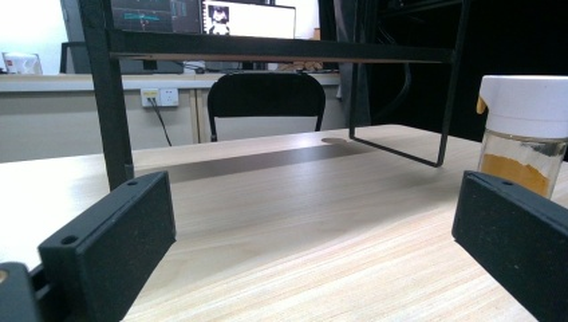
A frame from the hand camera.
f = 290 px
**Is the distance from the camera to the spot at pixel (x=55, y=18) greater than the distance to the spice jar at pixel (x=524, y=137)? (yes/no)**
yes

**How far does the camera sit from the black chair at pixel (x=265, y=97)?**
103.2 centimeters

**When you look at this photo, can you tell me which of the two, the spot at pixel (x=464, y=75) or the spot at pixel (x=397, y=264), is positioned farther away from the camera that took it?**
the spot at pixel (x=464, y=75)

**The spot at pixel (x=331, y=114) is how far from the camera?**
191.2 centimeters

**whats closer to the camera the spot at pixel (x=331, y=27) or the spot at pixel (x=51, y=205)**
the spot at pixel (x=51, y=205)

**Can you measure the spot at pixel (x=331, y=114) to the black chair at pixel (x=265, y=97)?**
96.0 centimeters

